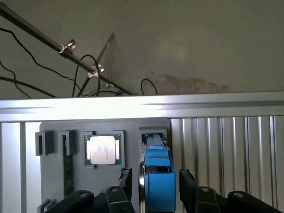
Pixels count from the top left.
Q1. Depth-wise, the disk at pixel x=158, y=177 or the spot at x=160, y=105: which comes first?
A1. disk at pixel x=158, y=177

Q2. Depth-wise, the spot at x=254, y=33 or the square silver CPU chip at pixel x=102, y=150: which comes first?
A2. square silver CPU chip at pixel x=102, y=150

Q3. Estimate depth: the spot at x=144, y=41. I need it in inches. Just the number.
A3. 44.4

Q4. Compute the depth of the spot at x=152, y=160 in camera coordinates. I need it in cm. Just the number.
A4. 11.2

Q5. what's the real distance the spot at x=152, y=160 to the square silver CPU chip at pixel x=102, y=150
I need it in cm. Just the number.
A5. 16.2

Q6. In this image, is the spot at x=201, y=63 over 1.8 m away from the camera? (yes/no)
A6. No

